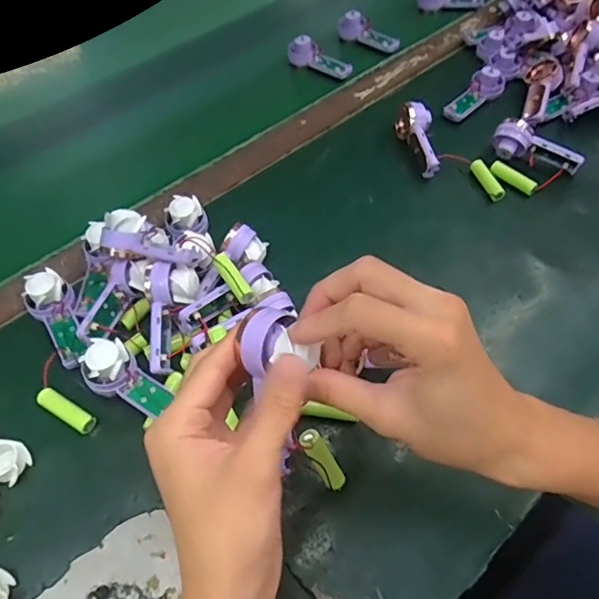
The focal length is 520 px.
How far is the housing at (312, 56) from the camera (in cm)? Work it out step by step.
Opposite edges: (290, 41), (345, 79)
Physical size ≈ 8.6 cm
Size in the image = √((345 - 290)² + (79 - 41)²) = 67 px
Distance from the camera = focal length × physical size / size in the image = 520 × 8.6 / 67 = 66.7 cm
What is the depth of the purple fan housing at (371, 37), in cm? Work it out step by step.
Opposite edges: (341, 17), (392, 53)
Physical size ≈ 8.6 cm
Size in the image = √((392 - 341)² + (53 - 17)²) = 62 px
Distance from the camera = focal length × physical size / size in the image = 520 × 8.6 / 62 = 72.1 cm
